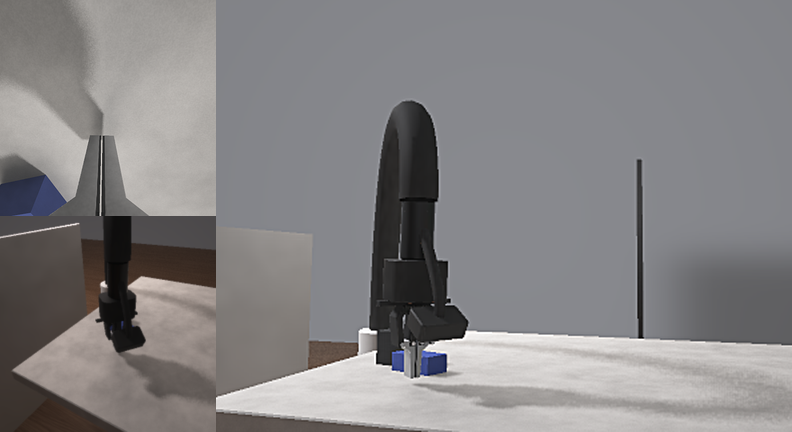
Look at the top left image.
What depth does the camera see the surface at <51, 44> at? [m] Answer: 0.06 m
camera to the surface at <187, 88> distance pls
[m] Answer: 0.07 m
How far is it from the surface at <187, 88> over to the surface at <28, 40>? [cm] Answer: 8 cm
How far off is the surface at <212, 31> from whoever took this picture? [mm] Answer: 63 mm
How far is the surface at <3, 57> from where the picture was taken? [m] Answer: 0.07 m
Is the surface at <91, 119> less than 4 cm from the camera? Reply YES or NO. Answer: NO
